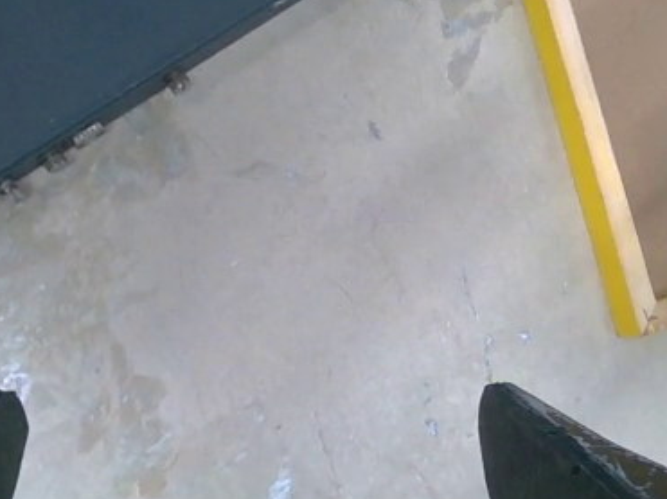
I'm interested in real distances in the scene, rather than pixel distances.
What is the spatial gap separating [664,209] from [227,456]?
28.2 cm

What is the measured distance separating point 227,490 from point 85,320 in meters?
0.107

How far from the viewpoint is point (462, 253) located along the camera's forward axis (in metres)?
0.416

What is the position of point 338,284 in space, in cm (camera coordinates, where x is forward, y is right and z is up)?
(39.4, 0.2, -1.8)

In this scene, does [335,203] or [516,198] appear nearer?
[335,203]

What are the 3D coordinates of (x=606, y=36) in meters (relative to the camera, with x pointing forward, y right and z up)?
(0.453, 0.156, 0.122)

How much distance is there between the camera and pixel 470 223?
0.419 metres

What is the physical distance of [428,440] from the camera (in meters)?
0.401

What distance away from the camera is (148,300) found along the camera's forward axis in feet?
1.200

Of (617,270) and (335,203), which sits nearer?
(335,203)

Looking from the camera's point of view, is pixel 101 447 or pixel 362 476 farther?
pixel 362 476

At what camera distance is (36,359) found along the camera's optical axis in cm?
34.9

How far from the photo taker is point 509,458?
0.425 ft

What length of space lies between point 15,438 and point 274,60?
0.290 m

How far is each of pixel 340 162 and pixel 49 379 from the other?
17.9 cm

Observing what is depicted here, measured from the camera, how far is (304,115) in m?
0.398

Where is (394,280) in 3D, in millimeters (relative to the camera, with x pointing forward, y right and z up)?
(403, 31, -16)

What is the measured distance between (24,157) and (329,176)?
0.497ft

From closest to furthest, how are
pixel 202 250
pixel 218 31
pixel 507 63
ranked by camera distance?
pixel 218 31, pixel 202 250, pixel 507 63

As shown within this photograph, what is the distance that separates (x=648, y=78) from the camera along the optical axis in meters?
0.458

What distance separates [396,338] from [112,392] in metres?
0.145

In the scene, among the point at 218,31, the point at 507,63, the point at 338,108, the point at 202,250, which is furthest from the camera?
the point at 507,63

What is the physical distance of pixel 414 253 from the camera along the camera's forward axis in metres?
0.408
